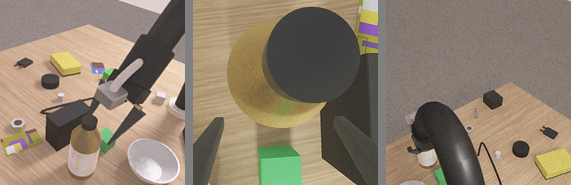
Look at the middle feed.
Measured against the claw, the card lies right.
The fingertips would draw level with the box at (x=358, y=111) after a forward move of 1.3 in.
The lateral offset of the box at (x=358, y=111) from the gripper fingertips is 2.5 in right.
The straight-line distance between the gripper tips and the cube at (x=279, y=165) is 3.1 in.
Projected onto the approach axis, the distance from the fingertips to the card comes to 5.6 in.
